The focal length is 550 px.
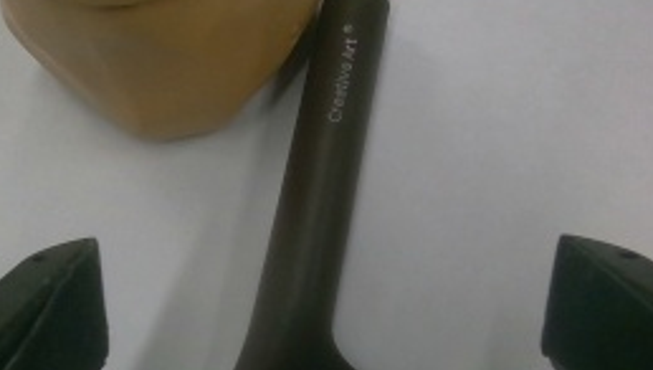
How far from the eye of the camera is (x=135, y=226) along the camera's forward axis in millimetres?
140

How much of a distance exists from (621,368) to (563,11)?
5.47 inches

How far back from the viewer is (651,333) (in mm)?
76

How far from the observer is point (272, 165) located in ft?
0.501

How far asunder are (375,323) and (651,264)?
6.8 cm

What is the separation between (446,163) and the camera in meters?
0.161

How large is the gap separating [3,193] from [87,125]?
2.9cm

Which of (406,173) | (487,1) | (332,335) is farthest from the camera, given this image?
(487,1)

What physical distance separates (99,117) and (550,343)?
0.124 meters

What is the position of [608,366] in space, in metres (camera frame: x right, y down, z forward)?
(0.042, 0.027, 0.084)

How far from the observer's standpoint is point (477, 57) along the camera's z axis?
0.581ft

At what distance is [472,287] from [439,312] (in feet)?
0.038

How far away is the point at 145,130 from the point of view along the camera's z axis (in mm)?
139

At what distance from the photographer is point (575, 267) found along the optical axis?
92mm

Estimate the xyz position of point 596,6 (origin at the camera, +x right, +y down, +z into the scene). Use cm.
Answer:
(8.6, -5.7, 19.2)

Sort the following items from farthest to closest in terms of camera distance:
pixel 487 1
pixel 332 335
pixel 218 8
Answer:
pixel 487 1 > pixel 332 335 > pixel 218 8

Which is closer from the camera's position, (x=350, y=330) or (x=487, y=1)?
(x=350, y=330)

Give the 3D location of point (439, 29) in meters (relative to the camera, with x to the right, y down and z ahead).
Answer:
(0.034, -0.048, 0.179)

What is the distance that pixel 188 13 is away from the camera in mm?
105

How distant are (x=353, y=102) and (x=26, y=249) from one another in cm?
9.2

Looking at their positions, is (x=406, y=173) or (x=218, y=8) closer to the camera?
(x=218, y=8)

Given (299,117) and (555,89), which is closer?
(299,117)

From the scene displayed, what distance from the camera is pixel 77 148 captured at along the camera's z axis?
0.146m
